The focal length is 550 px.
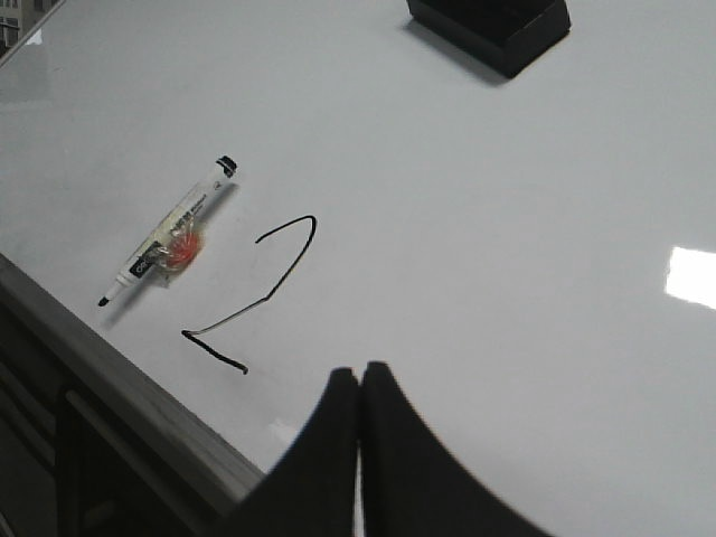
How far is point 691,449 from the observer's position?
221mm

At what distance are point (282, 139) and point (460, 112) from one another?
0.14 metres

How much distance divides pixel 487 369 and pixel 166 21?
21.72 inches

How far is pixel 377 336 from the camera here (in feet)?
1.00

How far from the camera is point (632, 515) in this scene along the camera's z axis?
218 millimetres

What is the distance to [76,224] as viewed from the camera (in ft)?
1.58

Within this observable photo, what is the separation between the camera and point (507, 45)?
13.58 inches

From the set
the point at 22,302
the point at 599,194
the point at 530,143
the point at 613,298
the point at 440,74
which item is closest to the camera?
the point at 613,298

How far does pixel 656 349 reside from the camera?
0.24m

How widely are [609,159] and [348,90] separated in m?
0.21

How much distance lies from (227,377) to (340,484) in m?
0.28

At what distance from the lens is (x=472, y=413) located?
0.26 m

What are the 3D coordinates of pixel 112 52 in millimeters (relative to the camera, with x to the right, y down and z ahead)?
(-288, -236, 637)

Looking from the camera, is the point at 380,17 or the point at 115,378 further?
the point at 380,17

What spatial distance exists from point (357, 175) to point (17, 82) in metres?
0.57

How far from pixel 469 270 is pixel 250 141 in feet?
0.75

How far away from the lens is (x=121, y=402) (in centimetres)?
35.2

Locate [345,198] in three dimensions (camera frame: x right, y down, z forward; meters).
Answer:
(-0.012, -0.039, 0.369)

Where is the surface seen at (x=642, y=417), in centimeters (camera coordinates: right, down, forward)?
(11.8, 6.8, 23.3)

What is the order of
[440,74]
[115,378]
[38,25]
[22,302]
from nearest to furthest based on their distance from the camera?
[115,378], [440,74], [22,302], [38,25]

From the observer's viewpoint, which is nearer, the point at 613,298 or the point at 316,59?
the point at 613,298

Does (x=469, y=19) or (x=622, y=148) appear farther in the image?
(x=469, y=19)

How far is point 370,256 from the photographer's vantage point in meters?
0.34
